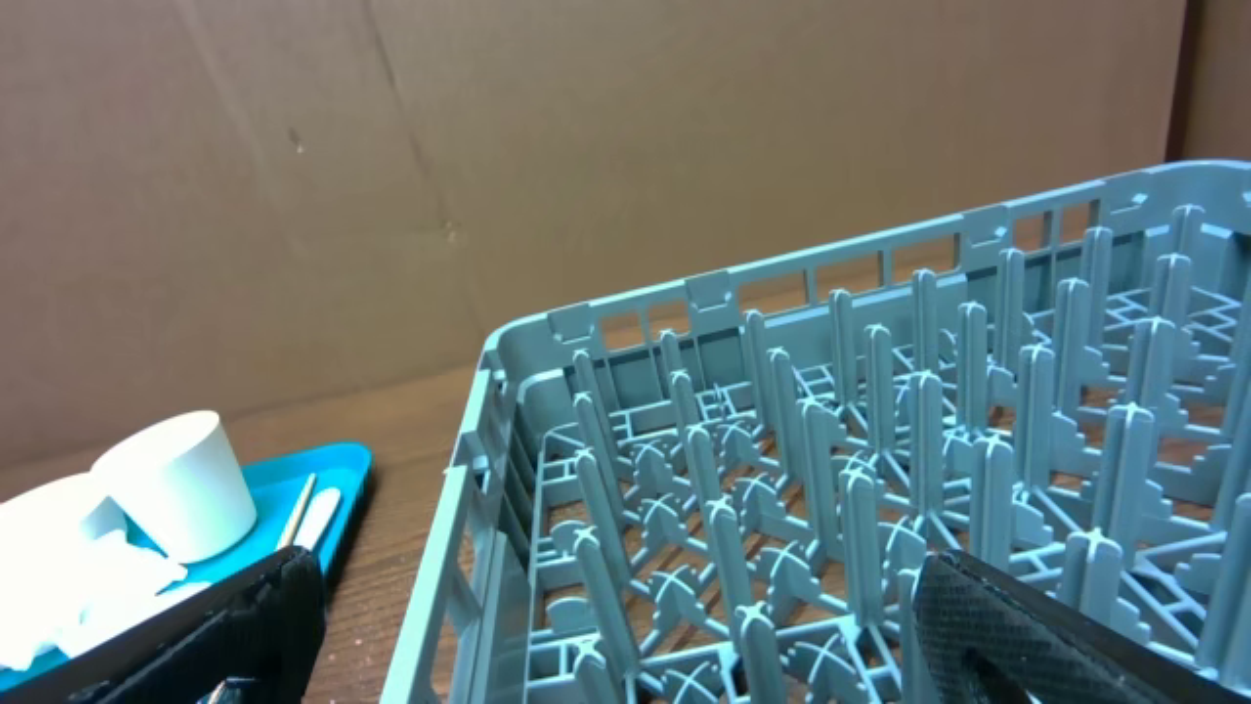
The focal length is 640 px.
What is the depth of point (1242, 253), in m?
0.373
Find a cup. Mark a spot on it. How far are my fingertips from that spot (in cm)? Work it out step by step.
Where the fingertips would meet: at (618, 582), depth ~ 9.5 cm
Cup: at (167, 472), depth ~ 38.8 cm
Forward = object depth - fingertip depth = 38.8 - 9.5 = 29.3 cm
Right of the fingertips ~ -28.0 cm
Down from the fingertips ~ 4.1 cm
Distance = sqrt(forward**2 + right**2 + down**2) = sqrt(29.3**2 + (-28.0)**2 + 4.1**2) = 40.7 cm
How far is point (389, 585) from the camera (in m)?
0.377
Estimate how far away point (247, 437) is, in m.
0.615
